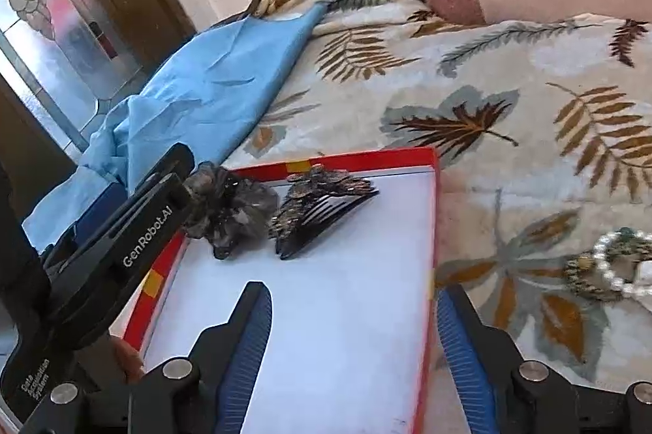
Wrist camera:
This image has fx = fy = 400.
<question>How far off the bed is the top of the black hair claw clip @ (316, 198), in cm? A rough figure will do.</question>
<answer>6 cm</answer>
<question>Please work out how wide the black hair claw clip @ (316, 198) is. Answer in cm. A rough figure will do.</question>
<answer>5 cm</answer>
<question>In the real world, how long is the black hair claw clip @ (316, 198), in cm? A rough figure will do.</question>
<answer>8 cm</answer>
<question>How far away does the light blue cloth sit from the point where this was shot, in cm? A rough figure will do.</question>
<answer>62 cm</answer>
